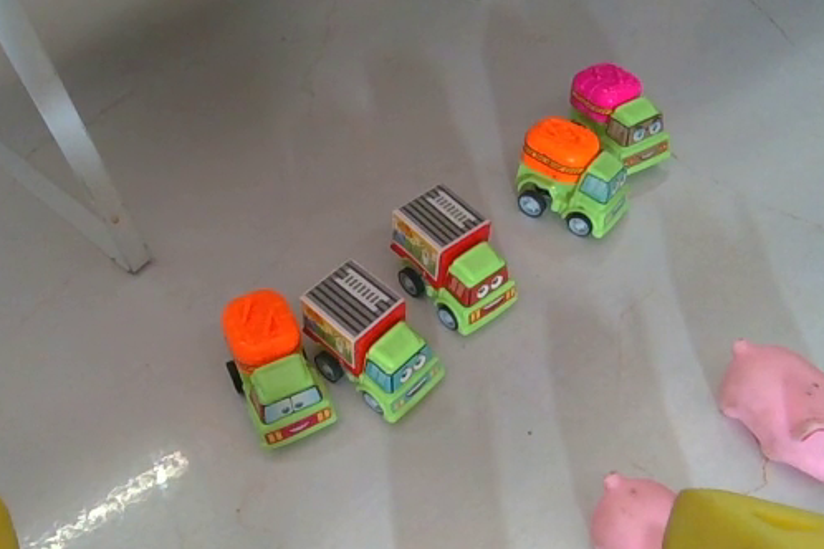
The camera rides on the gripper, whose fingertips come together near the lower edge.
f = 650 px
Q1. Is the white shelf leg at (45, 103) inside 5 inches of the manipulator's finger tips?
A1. No.

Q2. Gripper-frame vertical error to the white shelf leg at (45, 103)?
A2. 1.2 inches up.

